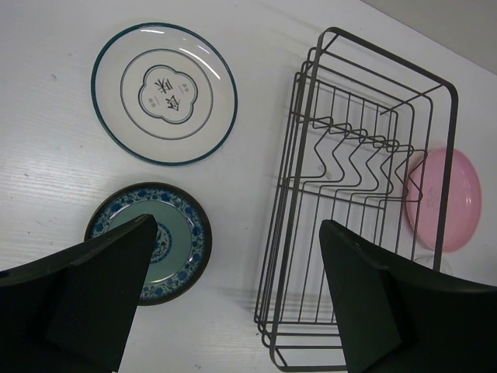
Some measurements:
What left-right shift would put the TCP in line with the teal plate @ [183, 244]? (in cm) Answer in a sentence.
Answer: Taken left-right from the claw, the teal plate @ [183, 244] is located 8.0 centimetres left.
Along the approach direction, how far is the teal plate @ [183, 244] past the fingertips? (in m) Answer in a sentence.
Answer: The axial distance from the jaws to the teal plate @ [183, 244] is 0.116 metres.
